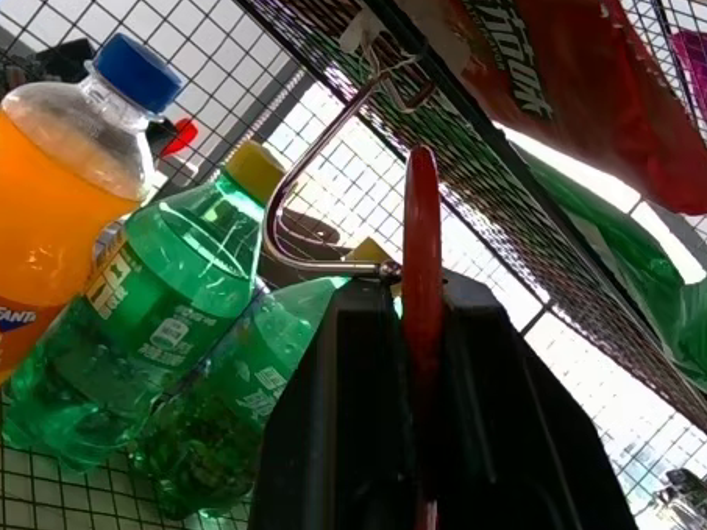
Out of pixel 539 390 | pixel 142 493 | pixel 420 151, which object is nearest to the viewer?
pixel 539 390

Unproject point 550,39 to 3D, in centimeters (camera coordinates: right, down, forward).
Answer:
(3.3, -3.8, 10.2)

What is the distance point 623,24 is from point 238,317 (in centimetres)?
20.0

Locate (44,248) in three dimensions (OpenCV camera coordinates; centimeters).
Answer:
(-10.7, -0.6, 21.2)

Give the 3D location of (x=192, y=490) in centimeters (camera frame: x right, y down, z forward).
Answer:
(-7.7, 10.8, 29.7)

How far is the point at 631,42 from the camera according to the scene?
10.0 centimetres

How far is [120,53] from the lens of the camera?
0.207 m

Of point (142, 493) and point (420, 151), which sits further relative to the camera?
point (142, 493)

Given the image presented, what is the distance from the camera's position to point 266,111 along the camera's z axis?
76.9 centimetres

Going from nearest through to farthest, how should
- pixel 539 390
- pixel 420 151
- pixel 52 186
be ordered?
pixel 539 390, pixel 420 151, pixel 52 186

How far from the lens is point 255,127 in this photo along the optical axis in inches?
30.32

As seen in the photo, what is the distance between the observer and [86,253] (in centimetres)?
22.5

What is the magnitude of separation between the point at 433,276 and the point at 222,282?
17.8 cm

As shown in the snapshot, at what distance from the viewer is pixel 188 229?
0.243 metres

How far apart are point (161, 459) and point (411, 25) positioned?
0.255 metres

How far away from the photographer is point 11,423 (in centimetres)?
25.2

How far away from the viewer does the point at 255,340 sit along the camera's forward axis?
284 millimetres

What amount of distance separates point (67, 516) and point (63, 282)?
0.317 feet

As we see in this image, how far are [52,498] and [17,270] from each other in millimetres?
99

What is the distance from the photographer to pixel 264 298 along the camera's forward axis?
291mm

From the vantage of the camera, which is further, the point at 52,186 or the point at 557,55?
the point at 52,186

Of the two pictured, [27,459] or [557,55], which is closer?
[557,55]
